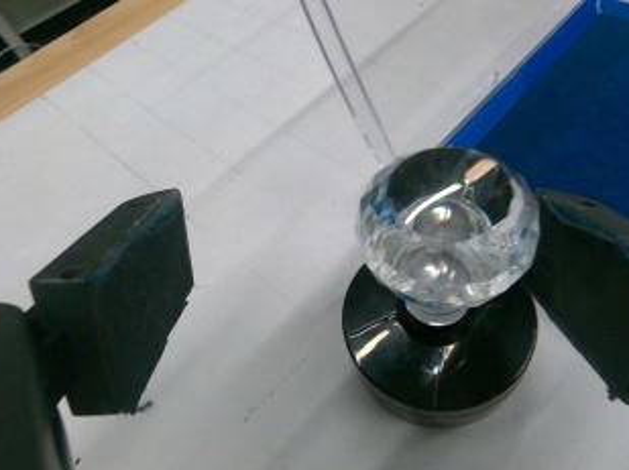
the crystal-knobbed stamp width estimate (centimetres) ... 4.7
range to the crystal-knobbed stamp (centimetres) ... 8.7
